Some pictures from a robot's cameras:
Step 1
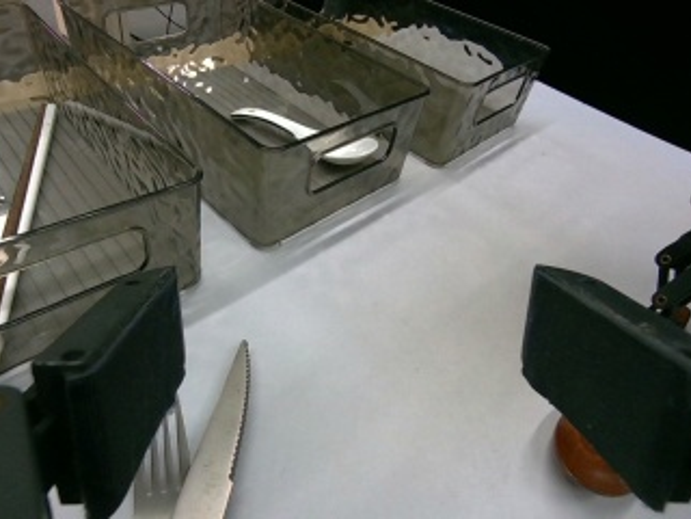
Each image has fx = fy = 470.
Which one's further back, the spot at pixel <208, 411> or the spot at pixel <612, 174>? the spot at pixel <612, 174>
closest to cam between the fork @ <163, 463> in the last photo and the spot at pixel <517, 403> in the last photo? the fork @ <163, 463> in the last photo
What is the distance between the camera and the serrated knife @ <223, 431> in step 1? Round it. 21 cm
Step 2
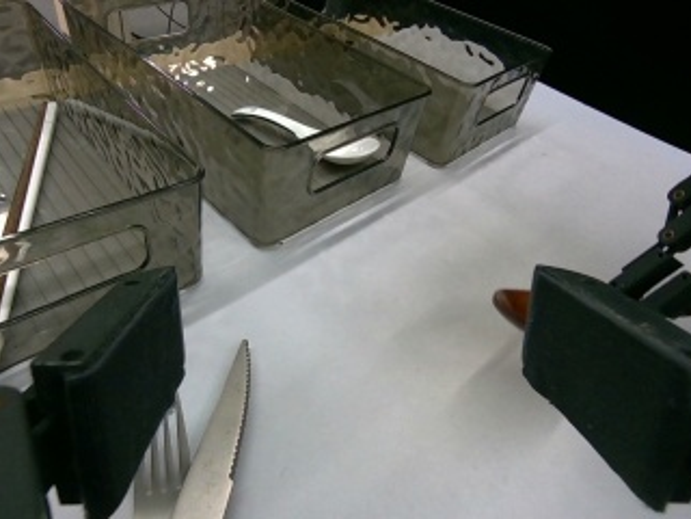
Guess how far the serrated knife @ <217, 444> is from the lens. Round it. 20 cm
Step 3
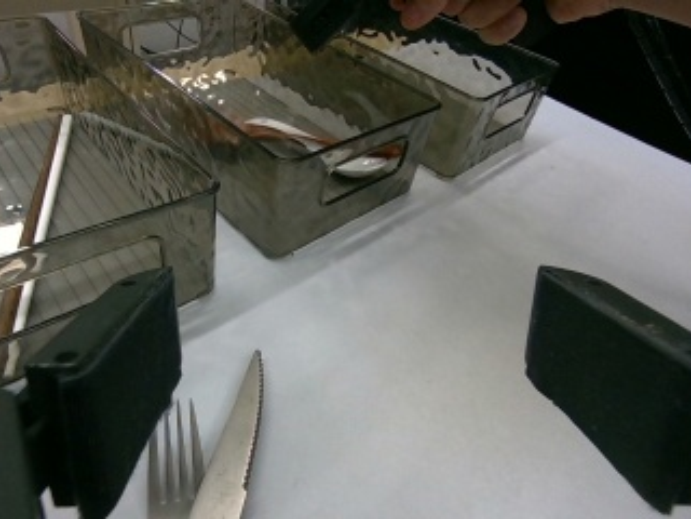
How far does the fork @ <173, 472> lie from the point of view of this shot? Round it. 20 cm
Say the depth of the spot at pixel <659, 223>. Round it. 43 cm
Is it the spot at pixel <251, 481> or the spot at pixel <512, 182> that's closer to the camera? the spot at pixel <251, 481>
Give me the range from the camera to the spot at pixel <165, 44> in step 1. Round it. 44 cm
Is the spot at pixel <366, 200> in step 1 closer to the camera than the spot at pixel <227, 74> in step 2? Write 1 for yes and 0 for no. 1
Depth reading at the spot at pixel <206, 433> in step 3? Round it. 22 cm
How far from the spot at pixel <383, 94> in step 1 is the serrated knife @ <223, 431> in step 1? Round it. 27 cm
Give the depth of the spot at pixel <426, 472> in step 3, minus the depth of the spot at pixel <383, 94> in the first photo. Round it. -14 cm
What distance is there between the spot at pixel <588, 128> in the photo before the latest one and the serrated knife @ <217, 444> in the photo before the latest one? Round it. 50 cm
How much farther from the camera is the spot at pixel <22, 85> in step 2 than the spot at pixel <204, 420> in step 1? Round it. 14 cm
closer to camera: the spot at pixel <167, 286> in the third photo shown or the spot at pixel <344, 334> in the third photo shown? the spot at pixel <167, 286> in the third photo shown
